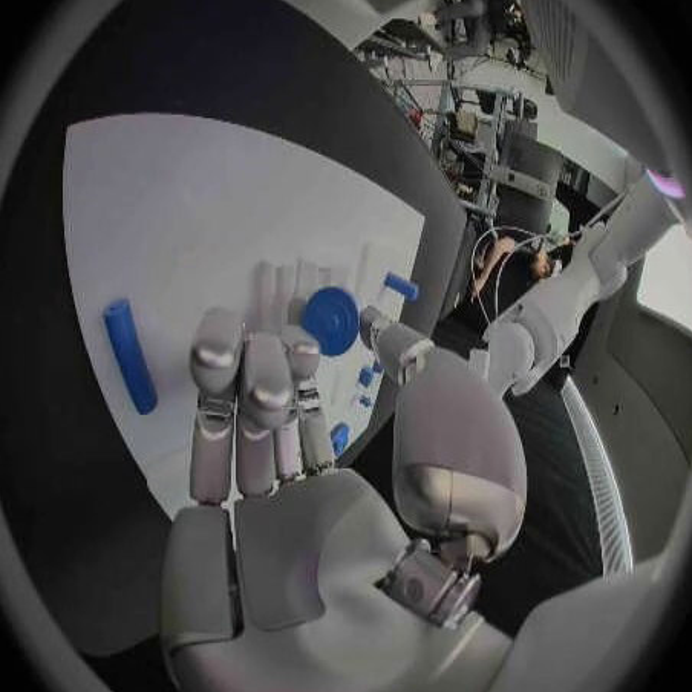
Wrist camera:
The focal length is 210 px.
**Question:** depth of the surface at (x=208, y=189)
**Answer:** 8.1 centimetres

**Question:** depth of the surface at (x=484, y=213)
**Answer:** 88.3 centimetres

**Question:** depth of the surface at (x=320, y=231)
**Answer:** 15.2 centimetres

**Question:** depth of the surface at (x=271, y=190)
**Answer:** 10.9 centimetres

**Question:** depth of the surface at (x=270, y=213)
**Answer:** 11.5 centimetres

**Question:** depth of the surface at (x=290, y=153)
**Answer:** 10.6 centimetres

